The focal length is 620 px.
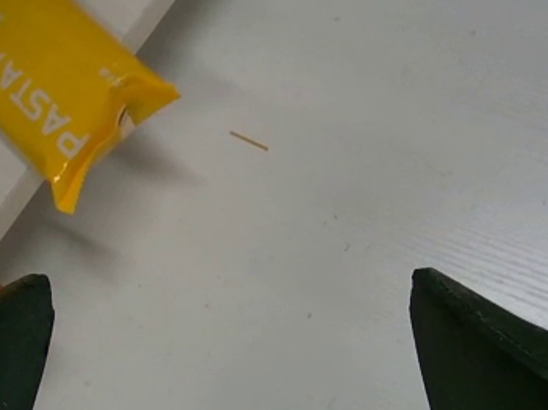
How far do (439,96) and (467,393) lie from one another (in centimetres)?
28.7

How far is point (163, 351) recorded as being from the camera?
1.168ft

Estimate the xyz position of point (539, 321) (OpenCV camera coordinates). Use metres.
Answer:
(0.134, 0.059, 0.317)

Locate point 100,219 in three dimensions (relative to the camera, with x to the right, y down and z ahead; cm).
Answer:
(-11.2, 1.0, 39.5)

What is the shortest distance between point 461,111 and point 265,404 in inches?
7.93

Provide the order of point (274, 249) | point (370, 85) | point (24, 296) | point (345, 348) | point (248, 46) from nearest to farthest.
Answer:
point (24, 296)
point (345, 348)
point (274, 249)
point (370, 85)
point (248, 46)

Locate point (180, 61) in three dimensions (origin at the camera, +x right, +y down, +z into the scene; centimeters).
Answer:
(-6.5, -9.9, 42.6)

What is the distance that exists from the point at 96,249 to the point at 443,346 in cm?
30.2

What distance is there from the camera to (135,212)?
0.392 m

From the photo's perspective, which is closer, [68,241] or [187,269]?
[187,269]

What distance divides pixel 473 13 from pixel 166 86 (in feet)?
0.669

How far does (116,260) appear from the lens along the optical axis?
0.383 m

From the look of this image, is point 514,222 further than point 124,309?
No

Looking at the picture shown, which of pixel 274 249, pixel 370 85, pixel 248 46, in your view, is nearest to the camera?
pixel 274 249

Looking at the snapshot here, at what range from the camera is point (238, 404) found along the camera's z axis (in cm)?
33.6

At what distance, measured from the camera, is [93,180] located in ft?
1.337

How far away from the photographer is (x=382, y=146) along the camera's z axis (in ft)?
1.216

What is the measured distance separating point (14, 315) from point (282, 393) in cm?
23.1

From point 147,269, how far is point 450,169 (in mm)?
188

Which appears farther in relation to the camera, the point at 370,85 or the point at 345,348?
the point at 370,85

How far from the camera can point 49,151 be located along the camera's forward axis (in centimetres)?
30.4

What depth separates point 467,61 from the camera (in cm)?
37.8

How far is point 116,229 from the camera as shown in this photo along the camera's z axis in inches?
15.39
